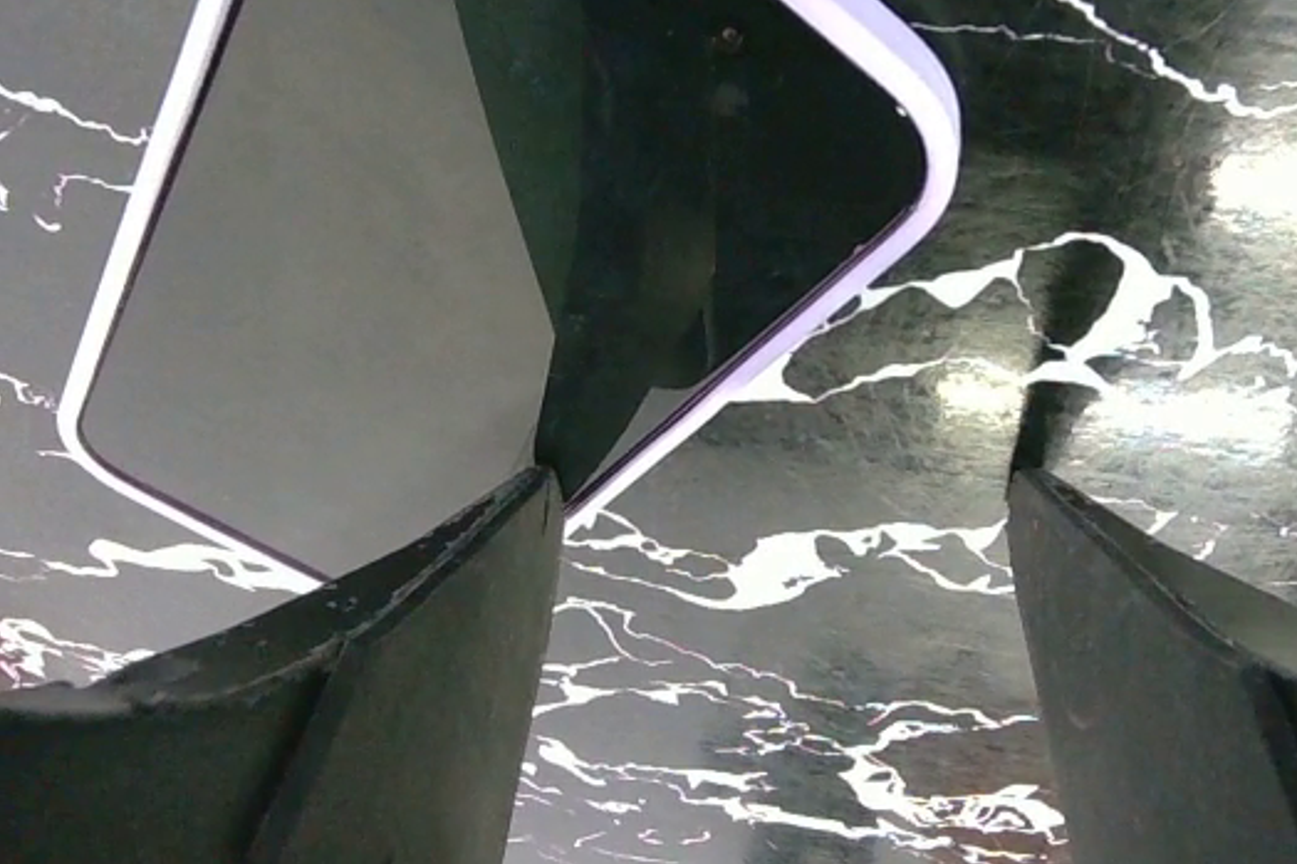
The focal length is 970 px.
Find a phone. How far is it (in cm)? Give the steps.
Position in the image: (535, 137)
Edges: (174, 74), (834, 309)
Apparent size = √((834 − 174)² + (309 − 74)²) = 701 px
Real size ≈ 8.8 cm
Distance = focal length × real size / apparent size = 970 × 8.8 / 701 = 12.2 cm
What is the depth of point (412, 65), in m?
0.112
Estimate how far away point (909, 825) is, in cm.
23.2
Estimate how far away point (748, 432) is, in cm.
15.1
